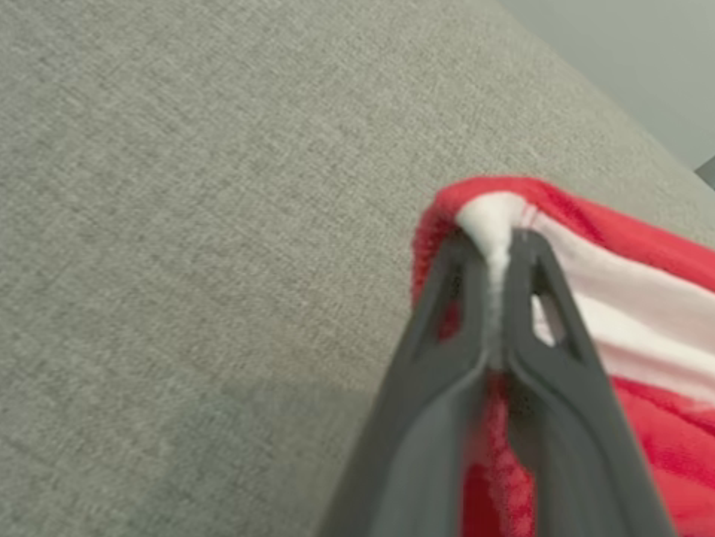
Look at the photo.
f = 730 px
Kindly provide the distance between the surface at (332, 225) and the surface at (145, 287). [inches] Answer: I'd say 2.0 inches.
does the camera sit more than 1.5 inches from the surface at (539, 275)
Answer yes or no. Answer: Yes
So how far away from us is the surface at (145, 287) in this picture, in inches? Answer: Close to 6.2 inches.
